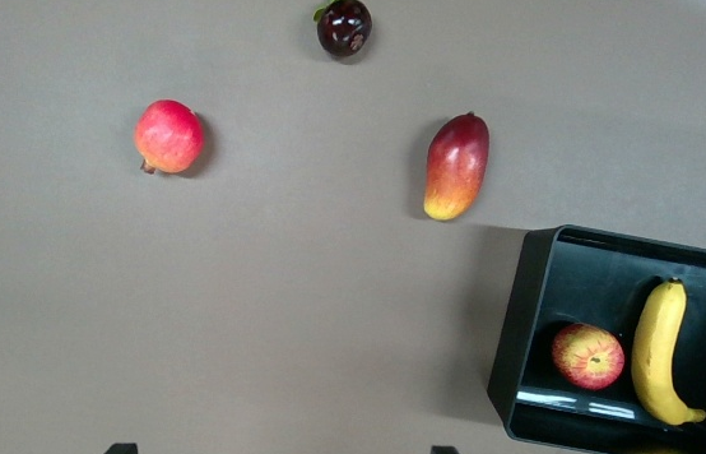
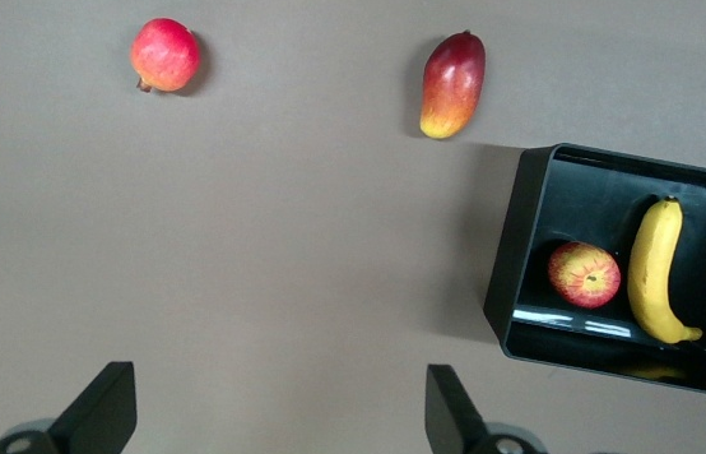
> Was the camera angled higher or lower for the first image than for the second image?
higher
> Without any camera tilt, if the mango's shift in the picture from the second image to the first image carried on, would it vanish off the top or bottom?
bottom
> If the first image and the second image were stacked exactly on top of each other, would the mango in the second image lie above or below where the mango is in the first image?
above
